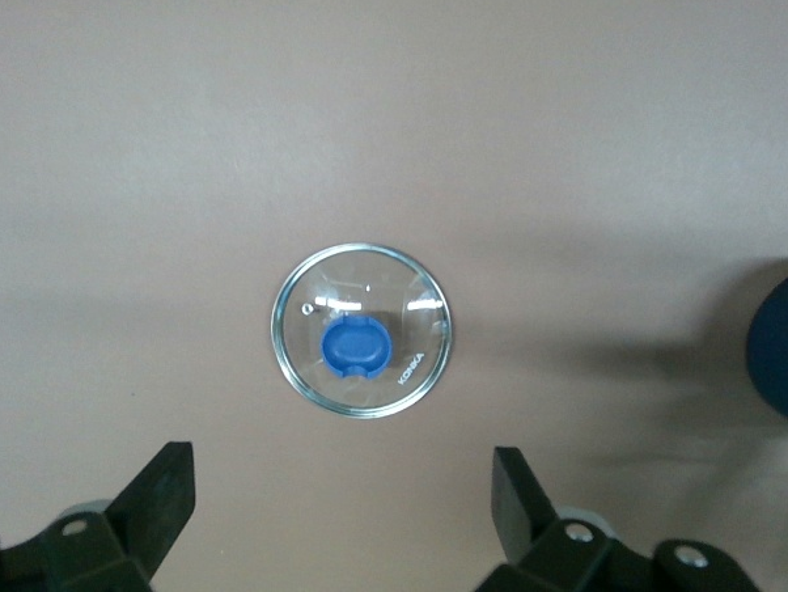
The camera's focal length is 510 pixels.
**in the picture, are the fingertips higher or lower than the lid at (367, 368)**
lower

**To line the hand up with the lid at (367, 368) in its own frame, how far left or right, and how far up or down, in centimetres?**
right 0.2 cm; down 3.7 cm

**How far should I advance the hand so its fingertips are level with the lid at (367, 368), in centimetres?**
27.7 cm

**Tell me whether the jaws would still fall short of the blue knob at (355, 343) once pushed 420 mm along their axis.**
no

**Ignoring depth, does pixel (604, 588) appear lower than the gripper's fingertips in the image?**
yes

